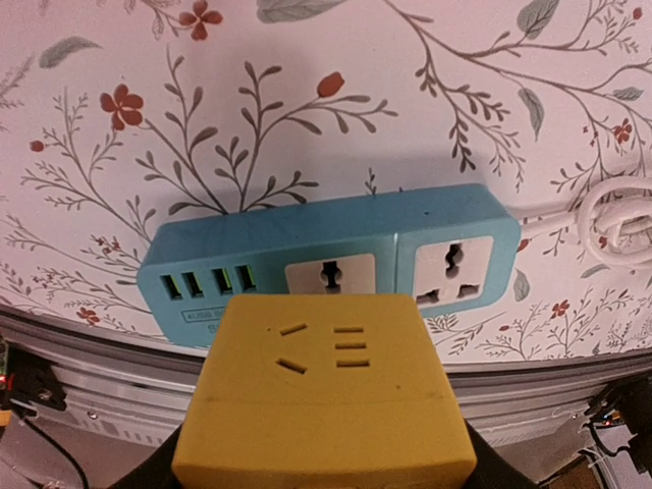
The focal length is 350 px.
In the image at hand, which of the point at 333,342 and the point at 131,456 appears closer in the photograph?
the point at 333,342

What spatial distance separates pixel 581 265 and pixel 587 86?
0.119m

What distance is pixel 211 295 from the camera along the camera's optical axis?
13.1 cm

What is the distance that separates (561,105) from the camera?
12.8cm

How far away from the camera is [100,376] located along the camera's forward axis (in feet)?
0.679

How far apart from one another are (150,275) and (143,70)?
79 millimetres

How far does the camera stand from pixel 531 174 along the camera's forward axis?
0.483ft

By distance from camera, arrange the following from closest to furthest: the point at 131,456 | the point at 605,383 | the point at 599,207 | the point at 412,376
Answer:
the point at 412,376 → the point at 599,207 → the point at 131,456 → the point at 605,383

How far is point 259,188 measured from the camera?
14.1 centimetres

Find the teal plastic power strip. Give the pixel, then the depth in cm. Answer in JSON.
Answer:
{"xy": [335, 254], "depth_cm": 12.6}

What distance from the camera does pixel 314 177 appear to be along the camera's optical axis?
14.1 centimetres

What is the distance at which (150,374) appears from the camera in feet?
0.676

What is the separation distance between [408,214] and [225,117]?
7.9 cm

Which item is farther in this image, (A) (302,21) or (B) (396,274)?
(B) (396,274)

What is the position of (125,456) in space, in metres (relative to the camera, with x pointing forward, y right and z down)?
(0.287, -0.216, 0.239)

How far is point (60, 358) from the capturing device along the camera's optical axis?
0.194 metres

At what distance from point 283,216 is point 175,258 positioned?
0.151ft

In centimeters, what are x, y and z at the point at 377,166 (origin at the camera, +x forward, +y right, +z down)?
(14.0, 2.2, -3.0)
